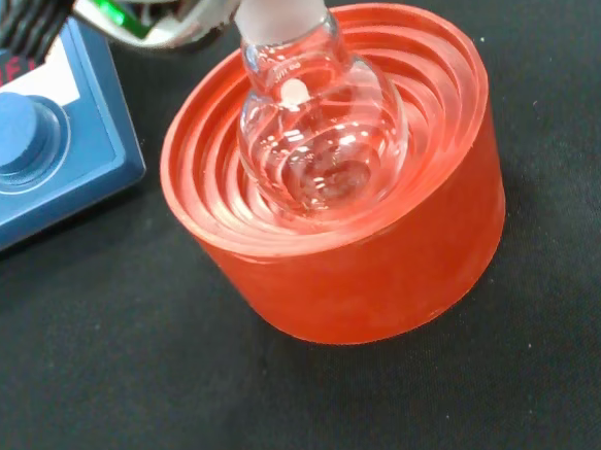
Query: Find the distance between the spot at <136, 146> and the camera. (in mm) Format: JSON
Result: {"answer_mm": 251}
Query: Depth check: is the spot at <115, 428> in front of the spot at <596, 397> from the camera's point of view? Format: JSON
Result: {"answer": false}
Query: depth of the spot at <56, 180>
(in mm) Format: JSON
Result: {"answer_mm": 237}
Query: Checking: how far is the spot at <364, 438> from my camera right now in mm? Format: JSON
Result: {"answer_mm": 168}
Query: Camera-to-spot at <28, 207> range in mm? Format: JSON
Result: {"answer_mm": 237}
Query: Tell me the distance from the camera to the spot at <167, 163>. (in mm) Format: JSON
Result: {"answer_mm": 182}
